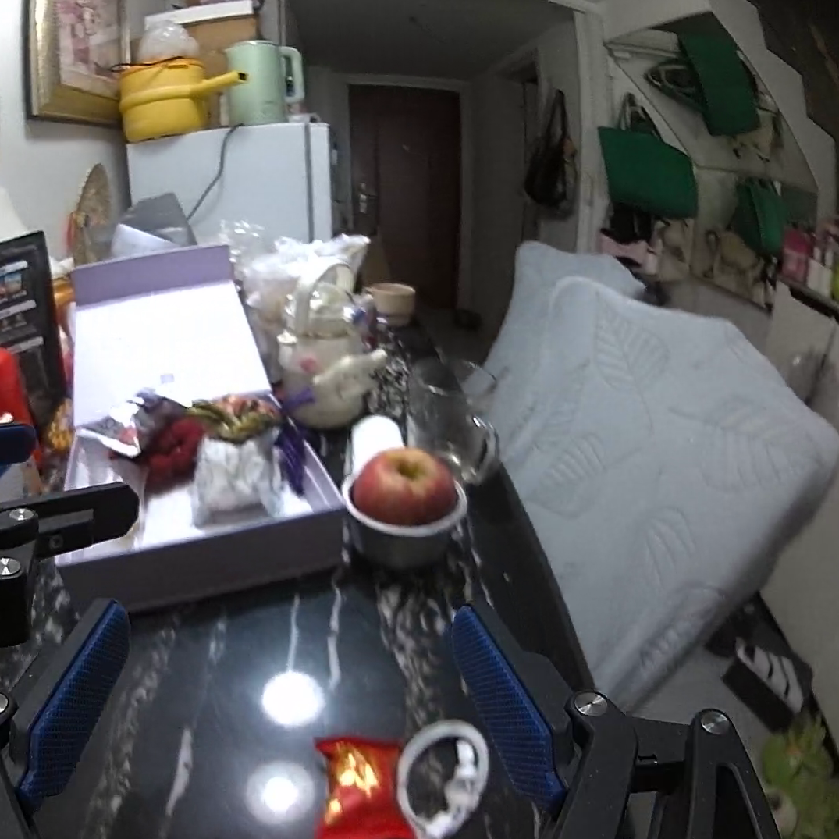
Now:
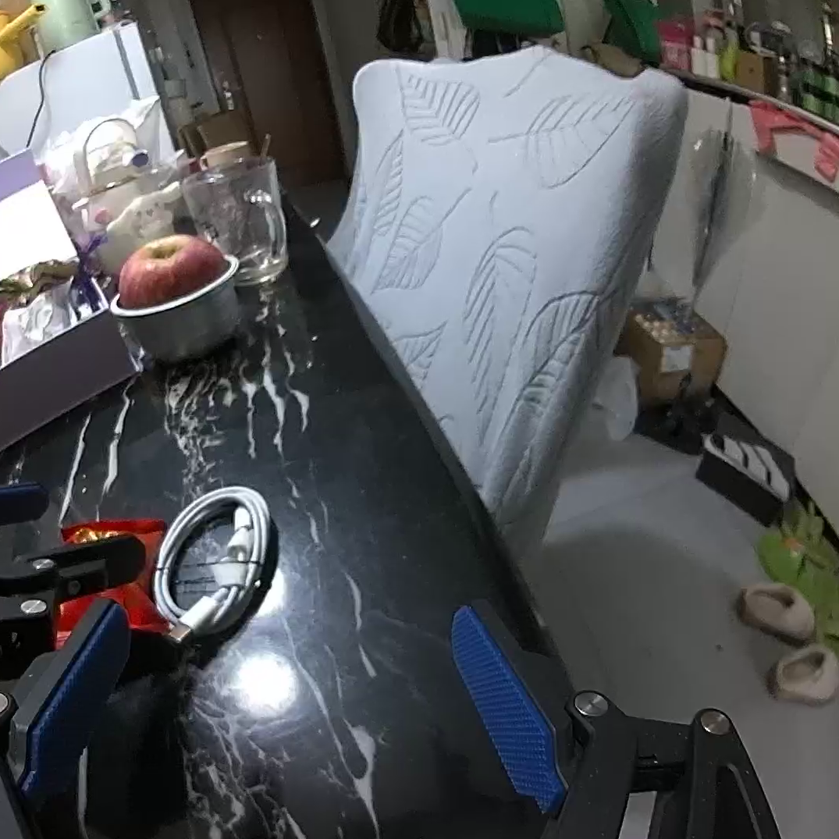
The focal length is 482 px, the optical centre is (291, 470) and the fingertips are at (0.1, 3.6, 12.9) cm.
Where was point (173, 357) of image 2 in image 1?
[384, 561]
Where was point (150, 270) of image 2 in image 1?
[400, 489]
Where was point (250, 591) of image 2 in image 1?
[472, 813]
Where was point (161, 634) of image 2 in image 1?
out of view
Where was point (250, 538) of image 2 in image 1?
[475, 772]
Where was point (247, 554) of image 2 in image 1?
[473, 785]
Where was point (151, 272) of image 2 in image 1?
[401, 492]
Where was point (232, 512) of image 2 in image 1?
[455, 743]
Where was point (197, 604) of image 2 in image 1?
[435, 818]
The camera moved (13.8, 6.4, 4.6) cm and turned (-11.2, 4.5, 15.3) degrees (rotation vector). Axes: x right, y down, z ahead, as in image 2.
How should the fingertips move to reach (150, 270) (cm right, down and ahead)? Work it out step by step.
In image 1: (400, 489)
Lens distortion: too large to triangulate
Depth by eye ≈ 28.9 cm
Right of the camera ≈ -9.3 cm
Down from the camera ≈ -13.2 cm
From the fingertips = (right, down, depth) − fingertips = (-9.3, -13.2, 28.9) − (0.1, 3.6, 12.9) = (-9.4, -16.8, 16.0) cm
Between the fingers? no
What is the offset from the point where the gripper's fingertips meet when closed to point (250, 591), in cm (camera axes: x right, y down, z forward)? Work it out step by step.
In image 1: (472, 813)
Lens distortion: too large to triangulate
Depth by eye ≈ 19.1 cm
Right of the camera ≈ -1.7 cm
Down from the camera ≈ 5.0 cm
From the fingertips = (right, down, depth) − fingertips = (-1.7, 5.0, 19.1) − (0.1, 3.6, 12.9) = (-1.8, 1.4, 6.2) cm
Between the fingers? no
